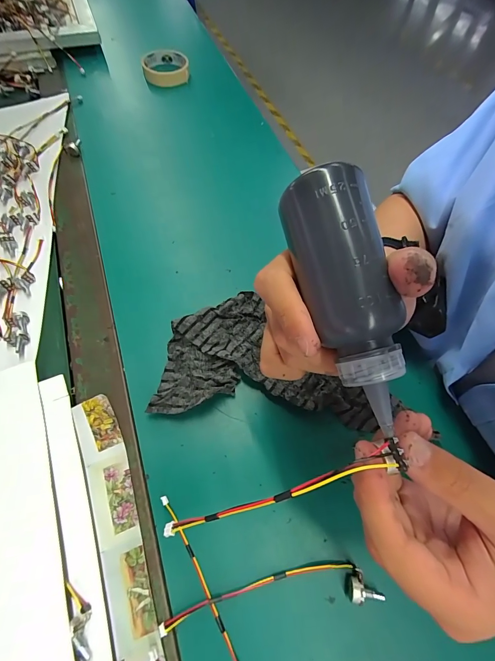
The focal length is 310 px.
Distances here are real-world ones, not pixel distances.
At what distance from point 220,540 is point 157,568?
2.05 inches

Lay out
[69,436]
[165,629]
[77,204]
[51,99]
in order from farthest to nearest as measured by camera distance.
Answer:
[51,99] > [77,204] > [69,436] > [165,629]

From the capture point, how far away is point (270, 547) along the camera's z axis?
0.256m

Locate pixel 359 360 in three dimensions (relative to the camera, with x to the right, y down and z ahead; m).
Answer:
(0.049, 0.013, 0.139)

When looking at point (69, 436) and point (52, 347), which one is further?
point (52, 347)

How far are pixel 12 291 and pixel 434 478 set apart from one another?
0.445 meters

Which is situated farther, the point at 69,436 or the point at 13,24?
the point at 13,24

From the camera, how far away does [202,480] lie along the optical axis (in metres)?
0.278

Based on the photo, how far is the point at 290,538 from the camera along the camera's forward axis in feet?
0.851

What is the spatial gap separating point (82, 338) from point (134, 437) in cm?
12.4

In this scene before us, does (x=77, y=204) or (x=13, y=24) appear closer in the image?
(x=77, y=204)

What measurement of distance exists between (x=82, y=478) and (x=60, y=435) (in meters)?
0.044

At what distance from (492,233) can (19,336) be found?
456 mm

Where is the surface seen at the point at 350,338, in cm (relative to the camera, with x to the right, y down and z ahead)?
(4.6, 0.3, 14.0)

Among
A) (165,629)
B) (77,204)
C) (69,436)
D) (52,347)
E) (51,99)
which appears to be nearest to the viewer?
(165,629)

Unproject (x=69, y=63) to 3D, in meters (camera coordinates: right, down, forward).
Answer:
(-0.328, -0.493, 0.575)

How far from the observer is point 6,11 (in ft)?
1.943

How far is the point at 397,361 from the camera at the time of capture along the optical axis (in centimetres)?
13.9

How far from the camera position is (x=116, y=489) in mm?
268

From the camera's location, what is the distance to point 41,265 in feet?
1.276

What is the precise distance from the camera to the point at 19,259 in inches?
15.61

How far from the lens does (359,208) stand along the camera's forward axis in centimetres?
13.8

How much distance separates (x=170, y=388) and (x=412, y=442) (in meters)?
0.219
